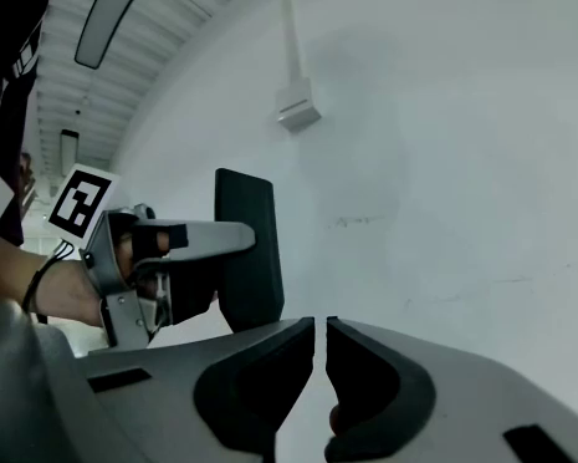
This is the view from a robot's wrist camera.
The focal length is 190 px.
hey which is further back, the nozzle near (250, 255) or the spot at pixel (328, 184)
I think the spot at pixel (328, 184).
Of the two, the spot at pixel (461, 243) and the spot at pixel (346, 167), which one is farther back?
The spot at pixel (346, 167) sits farther back.
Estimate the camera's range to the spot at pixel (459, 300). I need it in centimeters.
About 21.8 cm.
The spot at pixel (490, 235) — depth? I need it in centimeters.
Roughly 19.3 cm.
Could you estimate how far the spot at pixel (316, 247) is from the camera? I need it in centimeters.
It's 36.3 cm away.
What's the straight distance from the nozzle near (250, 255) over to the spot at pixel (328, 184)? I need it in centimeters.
It's about 22.5 cm.
